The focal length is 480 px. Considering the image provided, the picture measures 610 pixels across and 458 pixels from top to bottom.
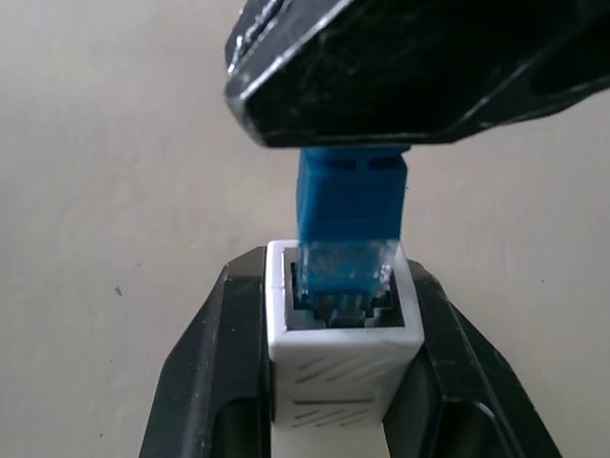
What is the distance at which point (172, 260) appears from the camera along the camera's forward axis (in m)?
0.101

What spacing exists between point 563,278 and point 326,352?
0.071 meters

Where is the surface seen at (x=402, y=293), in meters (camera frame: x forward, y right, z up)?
(0.072, 0.015, -0.010)

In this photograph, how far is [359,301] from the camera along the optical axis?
2.64 inches

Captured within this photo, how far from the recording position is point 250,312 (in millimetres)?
71

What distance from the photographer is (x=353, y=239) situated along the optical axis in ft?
0.205

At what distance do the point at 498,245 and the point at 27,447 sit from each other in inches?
4.18

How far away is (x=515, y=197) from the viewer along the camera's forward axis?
116mm

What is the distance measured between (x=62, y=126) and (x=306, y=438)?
0.291ft

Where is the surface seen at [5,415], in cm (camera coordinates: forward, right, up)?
(8.6, -5.7, -3.6)

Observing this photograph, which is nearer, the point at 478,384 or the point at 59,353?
the point at 478,384

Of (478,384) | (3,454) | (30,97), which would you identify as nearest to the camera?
(478,384)

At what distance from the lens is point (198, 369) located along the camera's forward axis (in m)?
0.062

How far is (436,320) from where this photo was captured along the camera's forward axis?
72 millimetres

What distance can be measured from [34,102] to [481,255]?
4.38 inches

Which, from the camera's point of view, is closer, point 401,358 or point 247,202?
point 401,358

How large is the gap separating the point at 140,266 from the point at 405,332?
6.0 centimetres

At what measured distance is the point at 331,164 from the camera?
6.0 centimetres

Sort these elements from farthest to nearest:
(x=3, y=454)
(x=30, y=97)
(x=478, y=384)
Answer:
1. (x=30, y=97)
2. (x=3, y=454)
3. (x=478, y=384)

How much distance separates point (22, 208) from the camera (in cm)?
10.2

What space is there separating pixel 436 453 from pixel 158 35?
0.113m

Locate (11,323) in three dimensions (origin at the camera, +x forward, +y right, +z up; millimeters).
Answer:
(93, -60, -19)
